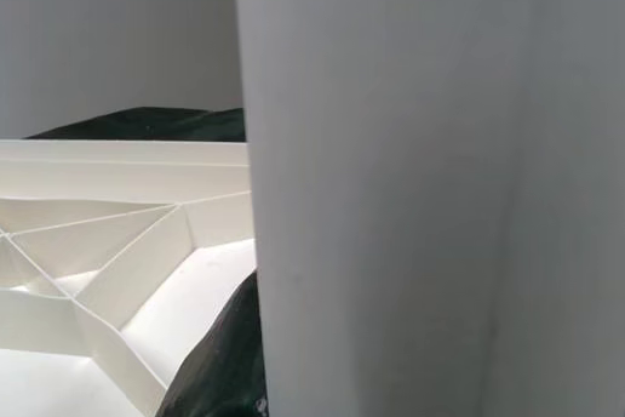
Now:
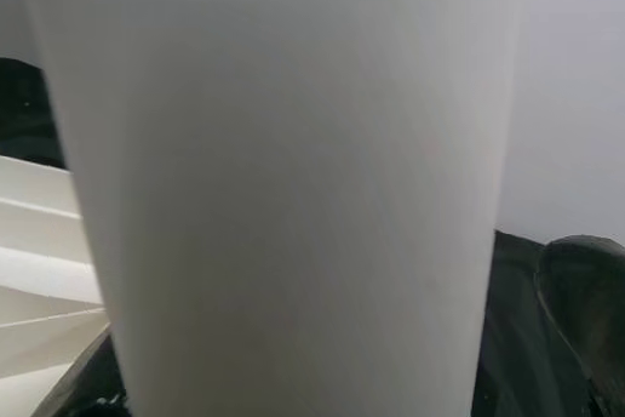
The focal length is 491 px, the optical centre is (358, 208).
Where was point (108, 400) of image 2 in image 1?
on the gripper
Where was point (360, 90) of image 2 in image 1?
out of view
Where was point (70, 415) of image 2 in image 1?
on the gripper
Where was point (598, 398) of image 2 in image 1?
on the gripper
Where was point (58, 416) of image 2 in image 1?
on the gripper
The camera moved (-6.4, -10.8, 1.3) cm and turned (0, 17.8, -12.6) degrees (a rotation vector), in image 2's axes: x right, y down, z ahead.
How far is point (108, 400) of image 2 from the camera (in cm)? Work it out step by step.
Same point in image 1: it moves with the camera, so can't triangulate
Depth by eye ≈ 6.1 cm
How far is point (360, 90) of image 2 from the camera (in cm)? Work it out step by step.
Same point in image 1: out of view, so can't triangulate
Depth by eye ≈ 5.3 cm
